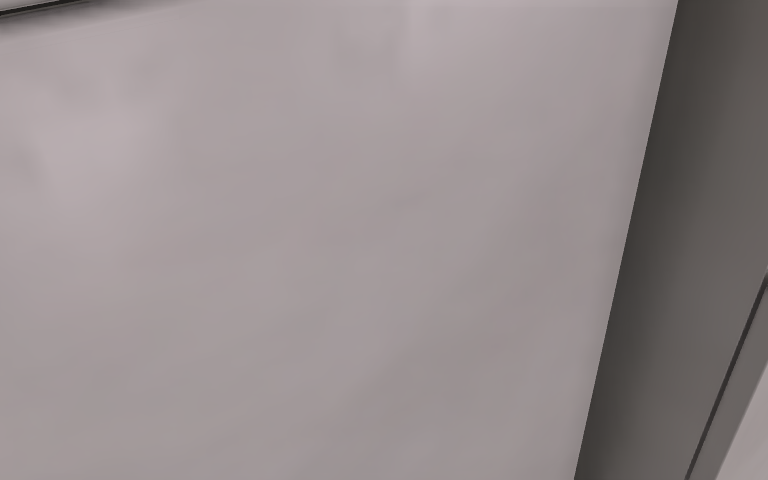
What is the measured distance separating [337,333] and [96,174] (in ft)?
0.353

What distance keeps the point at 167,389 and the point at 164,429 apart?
16 millimetres

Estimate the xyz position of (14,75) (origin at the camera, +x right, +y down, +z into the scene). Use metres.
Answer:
(-0.077, -0.034, 0.127)

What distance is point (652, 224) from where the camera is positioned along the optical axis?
15.03 inches

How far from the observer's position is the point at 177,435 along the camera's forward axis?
0.654 ft

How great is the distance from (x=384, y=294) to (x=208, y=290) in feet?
0.241

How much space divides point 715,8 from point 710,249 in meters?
0.135

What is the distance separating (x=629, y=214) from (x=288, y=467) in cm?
21.9

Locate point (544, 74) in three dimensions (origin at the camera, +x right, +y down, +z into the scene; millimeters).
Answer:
(62, -64, 233)

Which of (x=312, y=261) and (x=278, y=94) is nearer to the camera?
(x=278, y=94)

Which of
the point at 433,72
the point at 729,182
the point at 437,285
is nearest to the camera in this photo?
the point at 433,72

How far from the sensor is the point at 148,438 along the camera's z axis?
19.3 centimetres

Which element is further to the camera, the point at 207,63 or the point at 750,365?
the point at 750,365

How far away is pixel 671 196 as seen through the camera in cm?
36.3

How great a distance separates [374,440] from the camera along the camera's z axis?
10.76 inches

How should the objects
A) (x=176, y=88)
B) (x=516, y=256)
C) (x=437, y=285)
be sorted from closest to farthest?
(x=176, y=88) < (x=437, y=285) < (x=516, y=256)

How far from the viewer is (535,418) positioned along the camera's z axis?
37.3 cm

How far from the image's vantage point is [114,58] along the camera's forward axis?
5.41 inches

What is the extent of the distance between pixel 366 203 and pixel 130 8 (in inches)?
3.73

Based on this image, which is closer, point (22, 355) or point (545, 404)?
point (22, 355)

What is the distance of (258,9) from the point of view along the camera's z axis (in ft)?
0.502

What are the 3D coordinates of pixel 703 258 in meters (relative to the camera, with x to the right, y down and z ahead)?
(0.191, 0.011, 0.362)

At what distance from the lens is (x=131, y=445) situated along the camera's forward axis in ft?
0.622
